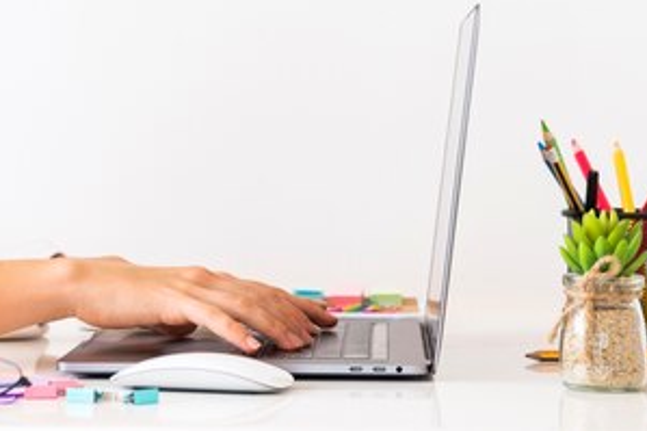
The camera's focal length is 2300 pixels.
Question: Can u tell how long the white computer mouse is
Answer: approx. 0.1 m

Question: Which one is less deep in the scene, the laptop @ (351, 332) or the white computer mouse?
Answer: the white computer mouse

Question: teleop here, will the glass jar @ (602, 334) fit between the pads at 0.024 m open?
Answer: no

Question: need distance the glass jar @ (602, 334) to the laptop @ (351, 332)
Answer: approx. 0.3 m

